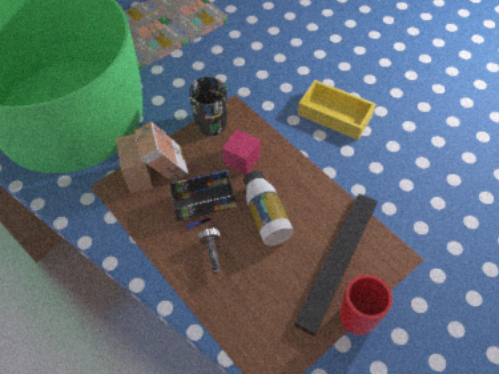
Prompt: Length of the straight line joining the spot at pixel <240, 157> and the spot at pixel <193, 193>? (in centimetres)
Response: 8.6

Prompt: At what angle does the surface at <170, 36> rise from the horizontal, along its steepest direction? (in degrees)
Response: 1

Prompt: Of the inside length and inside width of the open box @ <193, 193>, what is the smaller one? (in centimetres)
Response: 4.0

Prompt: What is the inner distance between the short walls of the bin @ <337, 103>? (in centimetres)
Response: 9.7

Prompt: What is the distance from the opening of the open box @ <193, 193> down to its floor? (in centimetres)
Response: 3.1

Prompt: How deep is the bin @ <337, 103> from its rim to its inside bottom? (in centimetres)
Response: 2.4

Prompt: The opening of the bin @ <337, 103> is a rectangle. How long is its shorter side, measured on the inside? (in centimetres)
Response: 4.8

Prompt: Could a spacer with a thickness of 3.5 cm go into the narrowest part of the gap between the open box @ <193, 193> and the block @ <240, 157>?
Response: No

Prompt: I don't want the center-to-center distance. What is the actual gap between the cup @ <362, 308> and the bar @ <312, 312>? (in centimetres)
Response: 1.4

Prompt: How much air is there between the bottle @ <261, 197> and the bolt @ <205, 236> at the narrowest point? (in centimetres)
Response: 5.1

